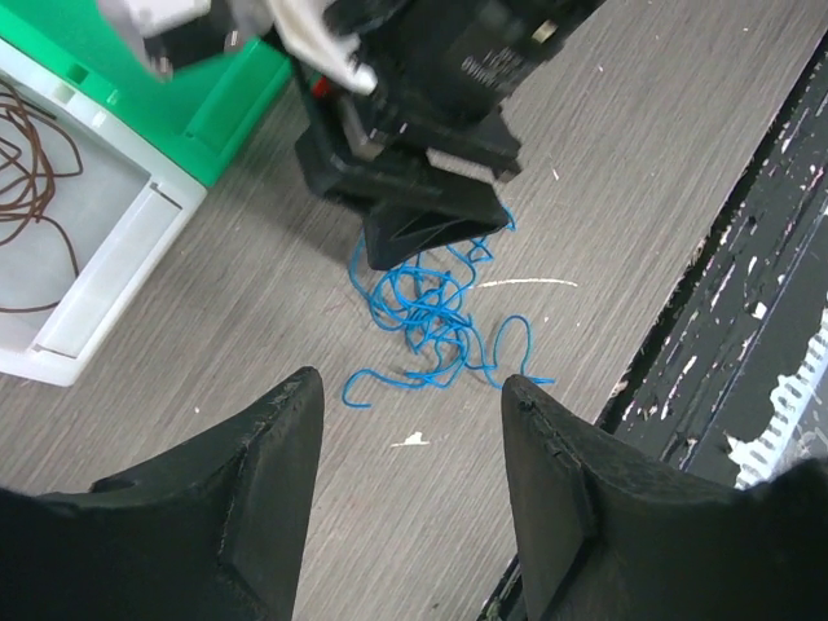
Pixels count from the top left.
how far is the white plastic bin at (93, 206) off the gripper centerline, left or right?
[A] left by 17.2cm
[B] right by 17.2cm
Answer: A
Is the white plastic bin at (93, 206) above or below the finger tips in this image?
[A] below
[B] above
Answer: B
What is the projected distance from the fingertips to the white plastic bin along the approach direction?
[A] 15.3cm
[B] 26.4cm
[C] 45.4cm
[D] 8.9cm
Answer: A
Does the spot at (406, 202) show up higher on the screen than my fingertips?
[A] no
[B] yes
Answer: B
